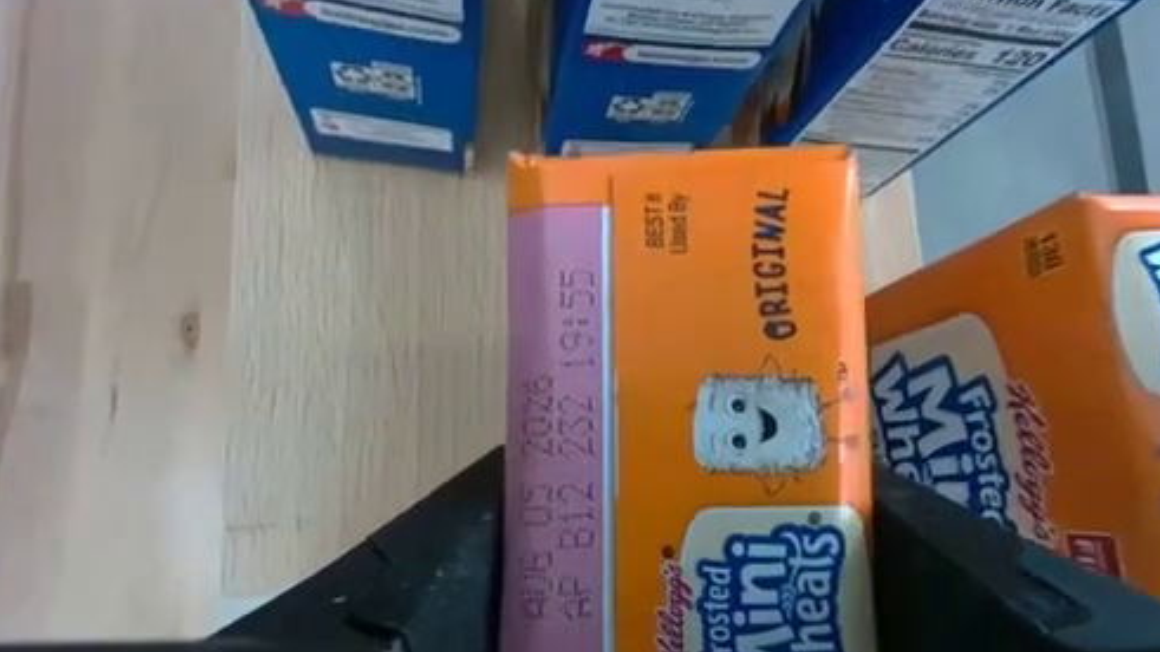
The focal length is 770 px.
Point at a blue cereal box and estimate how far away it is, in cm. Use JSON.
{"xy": [679, 5], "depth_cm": 13.5}
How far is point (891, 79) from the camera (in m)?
0.17
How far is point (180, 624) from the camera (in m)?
0.31
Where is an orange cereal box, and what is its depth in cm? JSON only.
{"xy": [691, 641], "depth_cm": 8.1}
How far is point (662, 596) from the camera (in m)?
0.08
